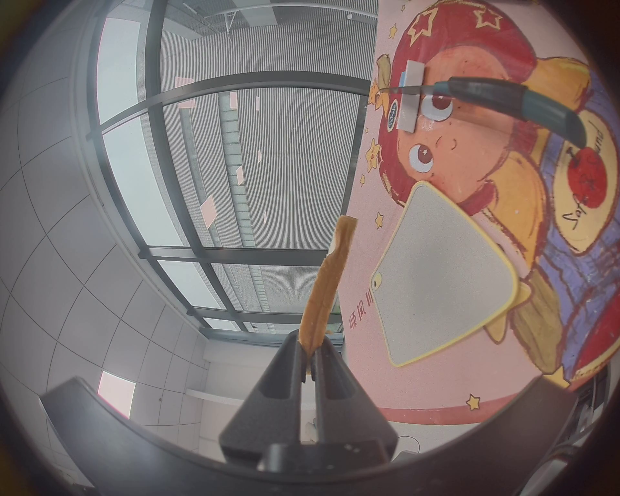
<question>does the point at (250, 127) sit further than 0.5 m away from the lens
(Y/N)</question>
<answer>Y</answer>
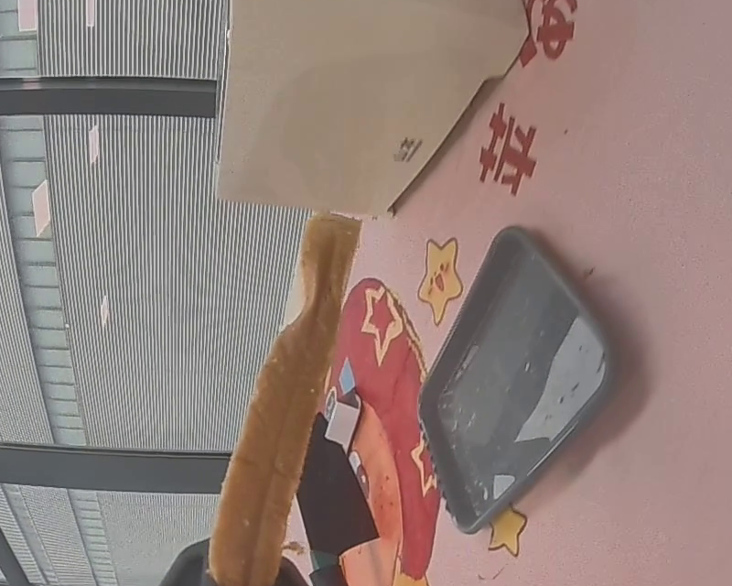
<question>does the point at (239, 298) sit further than 3 m away from the lens
(Y/N)</question>
<answer>N</answer>
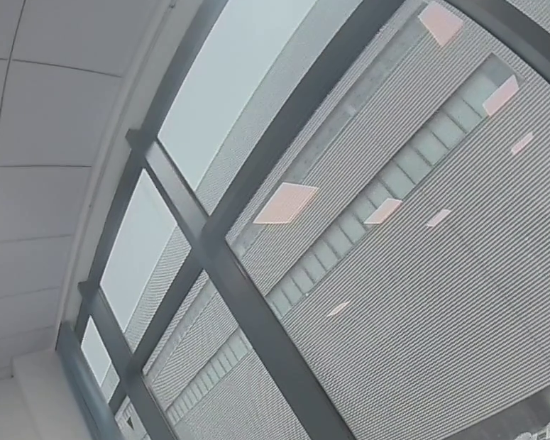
<question>does the point at (445, 172) sit further than 0.5 m away from the lens
(Y/N)</question>
<answer>Y</answer>
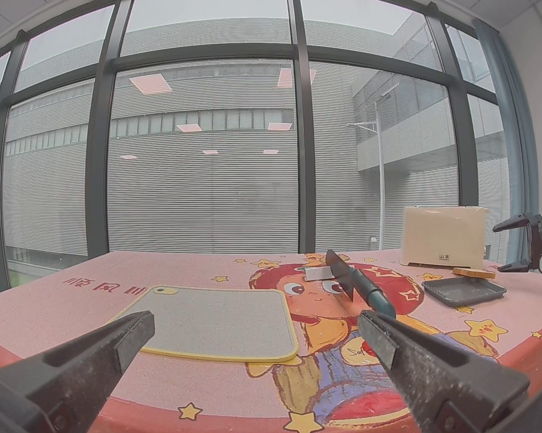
<question>does the point at (100, 241) sit further than 1 m away from the lens
(Y/N)</question>
<answer>Y</answer>
